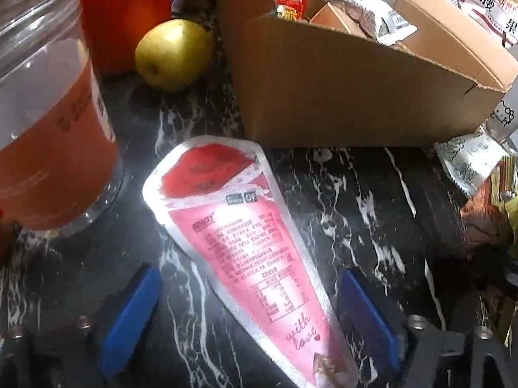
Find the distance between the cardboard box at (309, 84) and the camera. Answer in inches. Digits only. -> 4.7
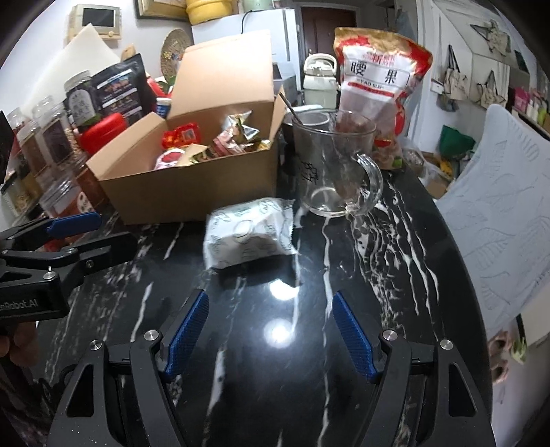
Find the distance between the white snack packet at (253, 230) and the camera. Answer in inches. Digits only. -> 7.0
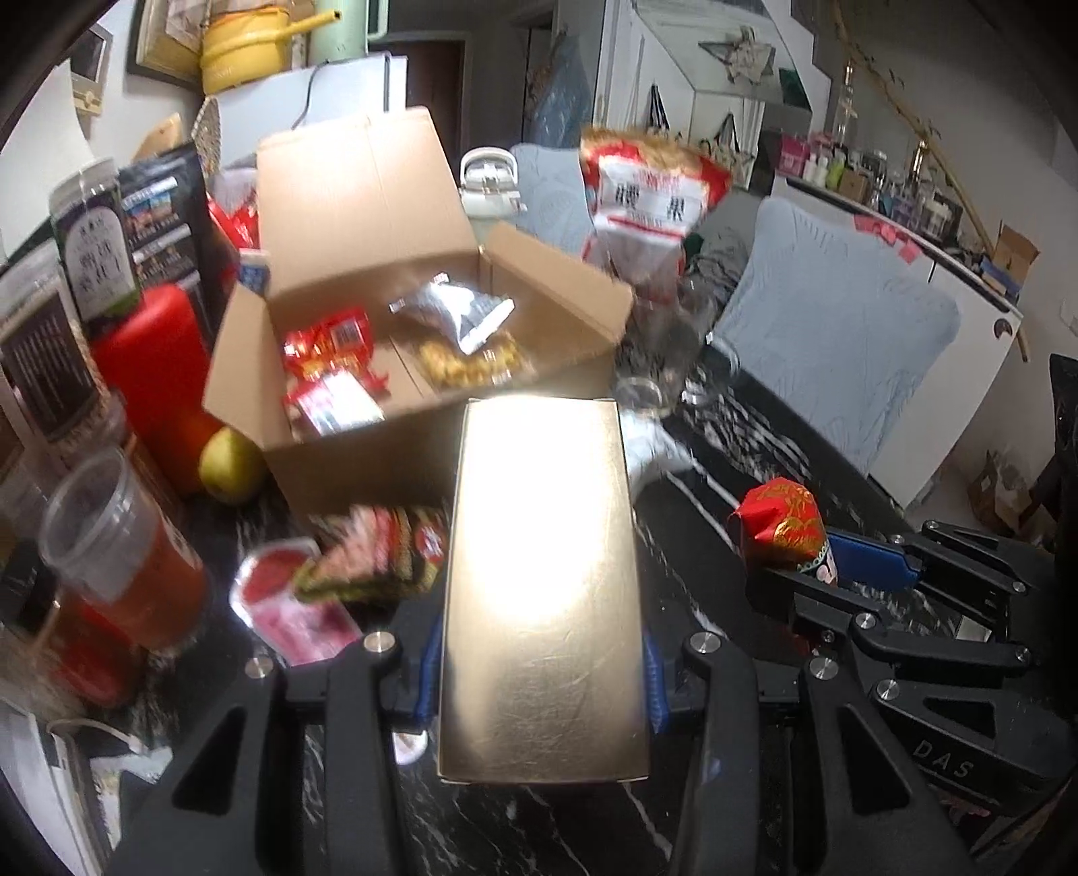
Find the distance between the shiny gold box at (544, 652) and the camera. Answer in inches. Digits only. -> 3.3
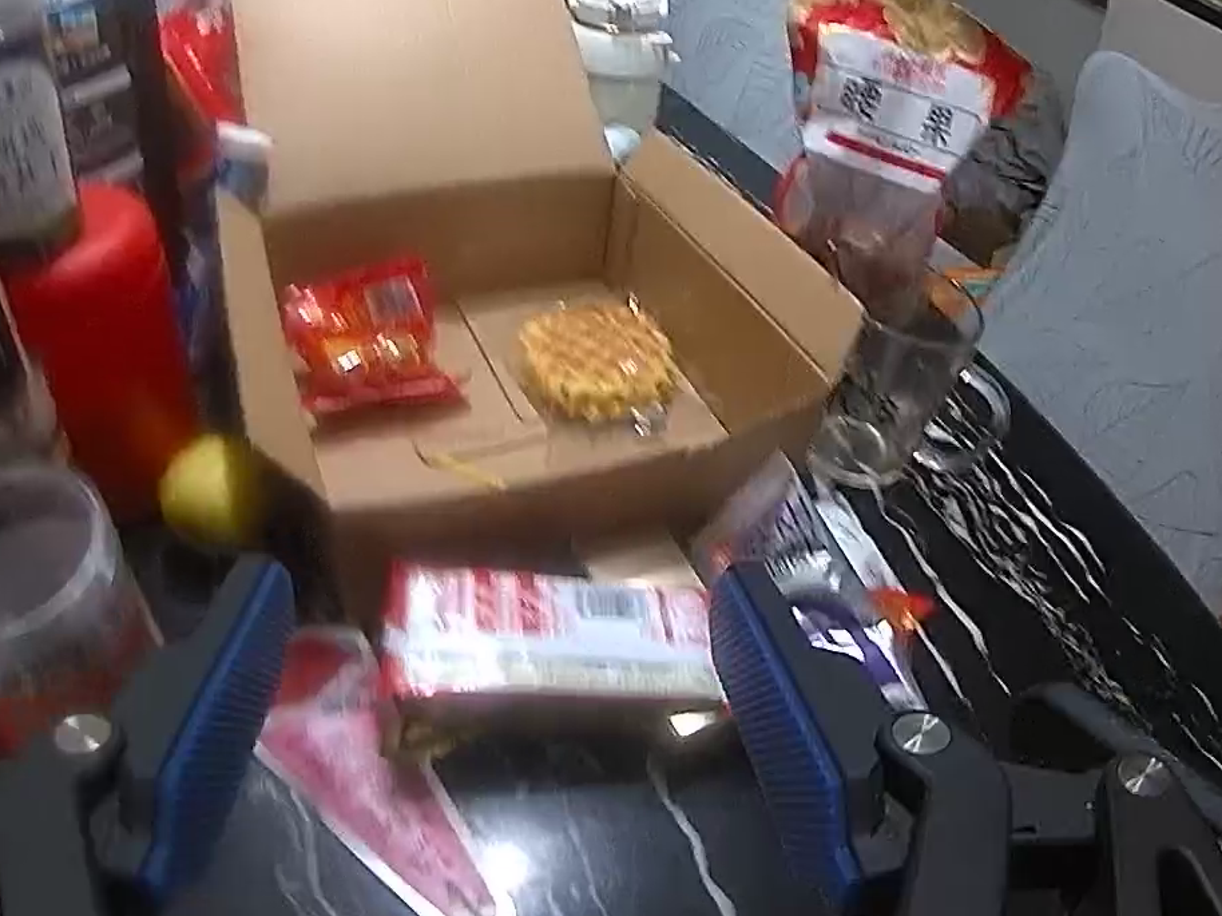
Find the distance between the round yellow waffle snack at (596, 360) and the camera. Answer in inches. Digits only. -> 18.1
